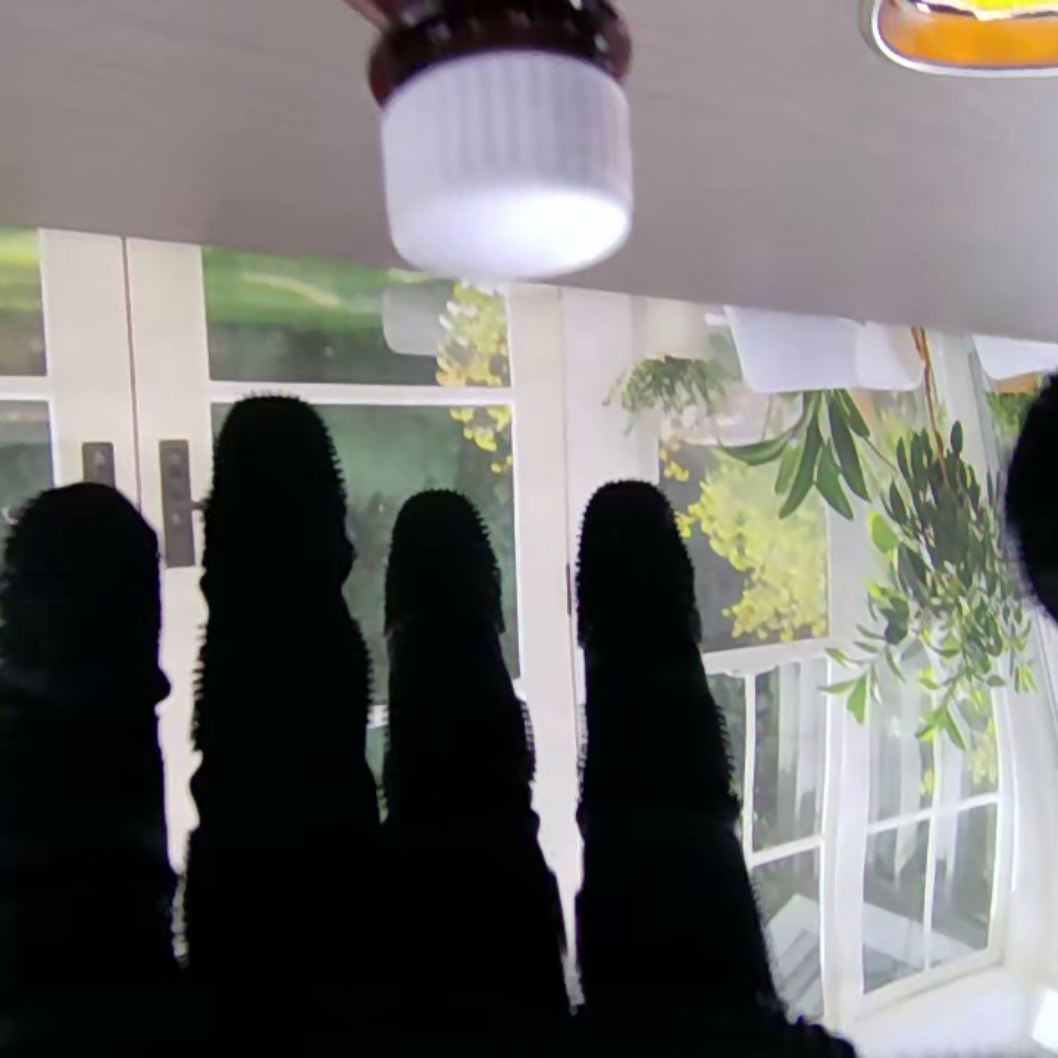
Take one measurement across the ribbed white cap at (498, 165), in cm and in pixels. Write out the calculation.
Actual span ≈ 2.8 cm
Opposite edges: (386, 171), (631, 160)
Apparent span = √((631 - 386)² + (171 - 160)²) = 245 px
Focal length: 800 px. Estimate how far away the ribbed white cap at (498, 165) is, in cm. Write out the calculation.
Depth = focal length × actual span / apparent span = 800 × 2.8 / 245 = 9.1 cm
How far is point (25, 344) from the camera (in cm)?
43.2
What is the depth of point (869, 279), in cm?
60.6
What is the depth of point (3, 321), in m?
0.427
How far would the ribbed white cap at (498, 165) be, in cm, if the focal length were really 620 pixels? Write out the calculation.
Depth = focal length × actual span / apparent span = 620 × 2.8 / 245 = 7.1 cm
